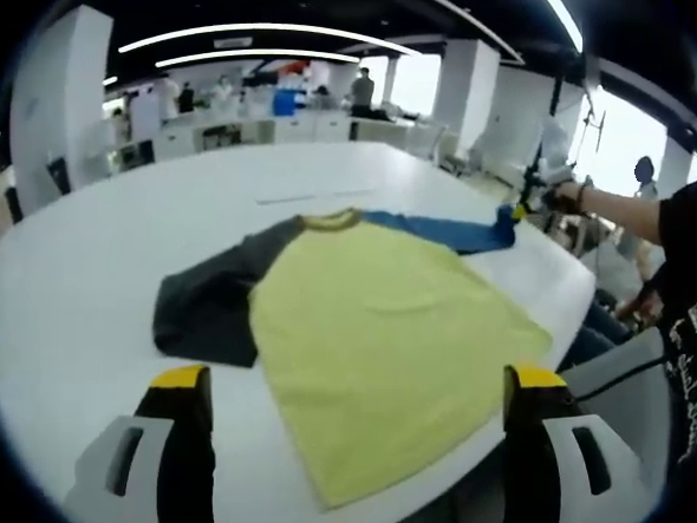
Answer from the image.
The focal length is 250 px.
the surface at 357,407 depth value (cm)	20.9
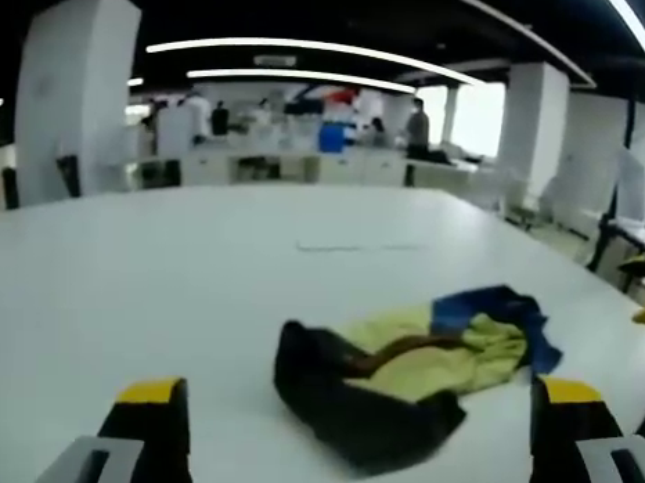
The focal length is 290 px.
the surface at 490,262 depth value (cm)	58.3
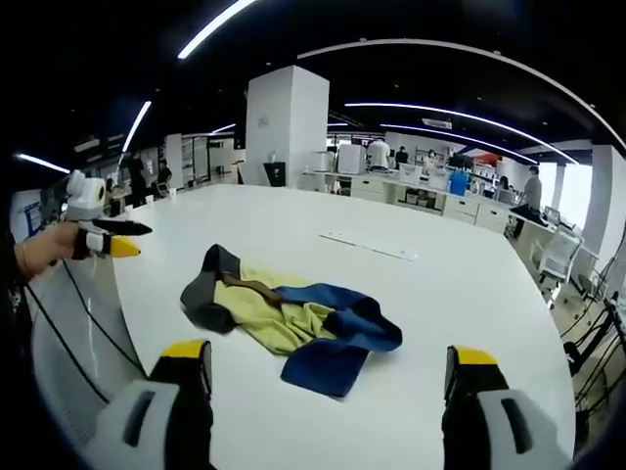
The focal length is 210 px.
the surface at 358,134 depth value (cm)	582.6
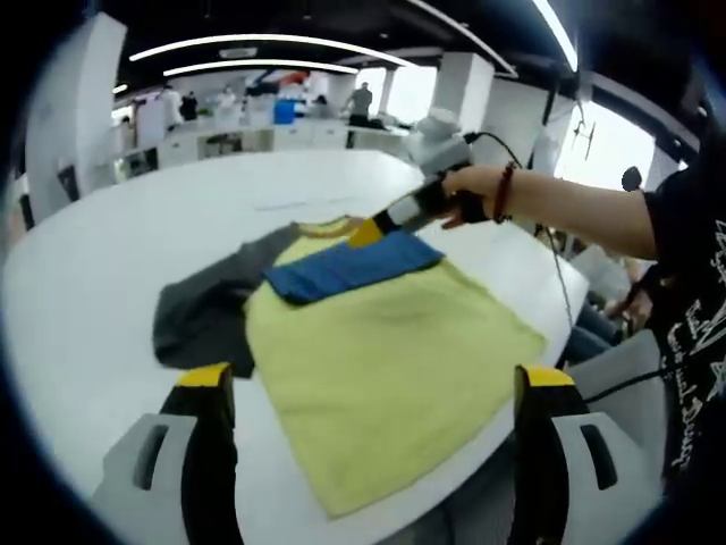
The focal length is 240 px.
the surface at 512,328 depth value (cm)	32.4
